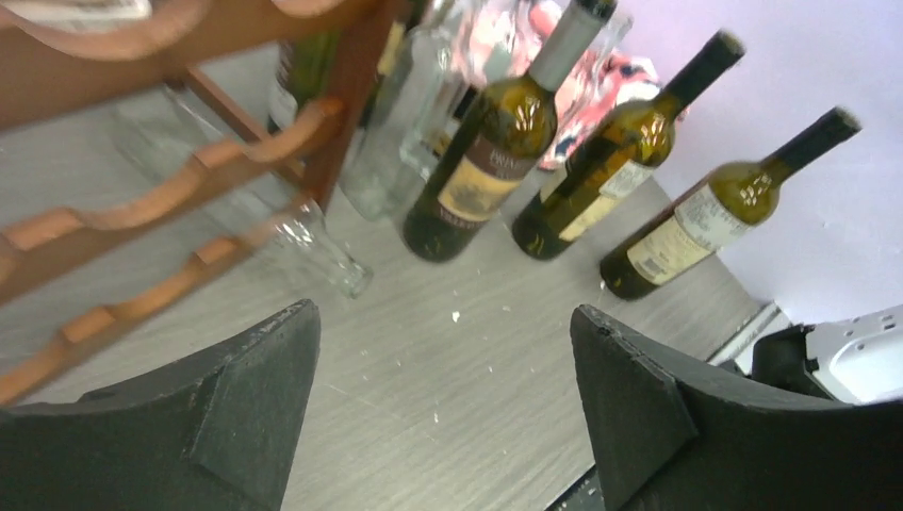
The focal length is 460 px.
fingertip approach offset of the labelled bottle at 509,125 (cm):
22
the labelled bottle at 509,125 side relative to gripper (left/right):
right
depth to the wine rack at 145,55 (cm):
19
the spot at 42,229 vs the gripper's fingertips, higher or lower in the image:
higher
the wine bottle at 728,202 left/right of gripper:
right
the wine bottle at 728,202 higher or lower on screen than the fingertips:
higher
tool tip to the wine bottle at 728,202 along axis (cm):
26
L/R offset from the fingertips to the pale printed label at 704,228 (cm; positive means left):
-27
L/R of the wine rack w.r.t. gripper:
left
